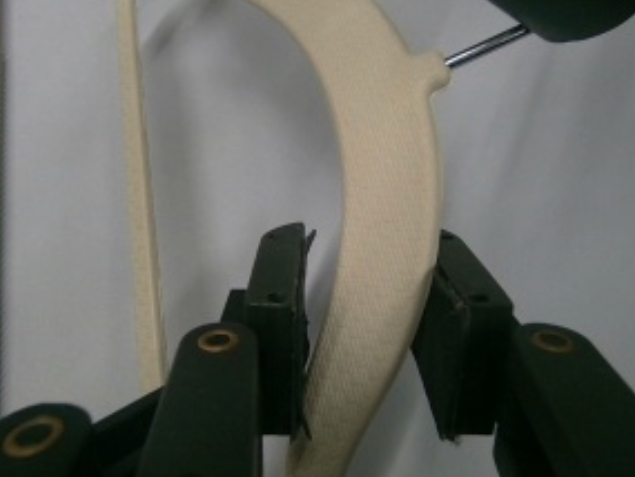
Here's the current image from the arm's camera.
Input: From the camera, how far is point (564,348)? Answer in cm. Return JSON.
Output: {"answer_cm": 6.6}
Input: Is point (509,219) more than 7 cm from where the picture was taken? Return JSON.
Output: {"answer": true}
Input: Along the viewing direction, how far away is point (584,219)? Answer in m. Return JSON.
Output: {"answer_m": 0.123}
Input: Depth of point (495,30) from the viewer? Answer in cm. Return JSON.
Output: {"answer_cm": 14.4}
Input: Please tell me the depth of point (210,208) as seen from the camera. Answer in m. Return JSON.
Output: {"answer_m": 0.130}
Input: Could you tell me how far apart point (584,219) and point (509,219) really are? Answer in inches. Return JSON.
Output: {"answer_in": 0.7}
